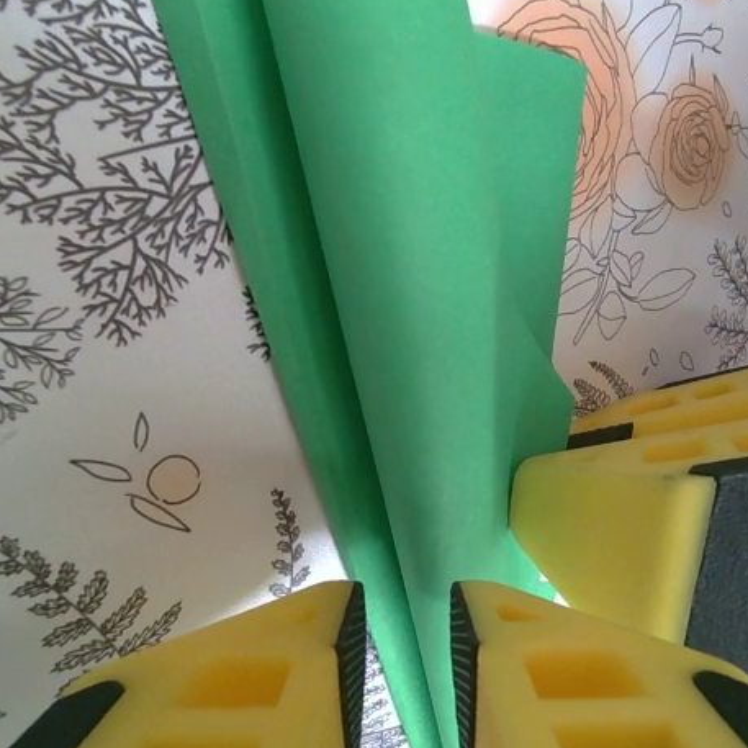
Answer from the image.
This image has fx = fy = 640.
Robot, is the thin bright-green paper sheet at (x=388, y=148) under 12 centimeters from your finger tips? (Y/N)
Y
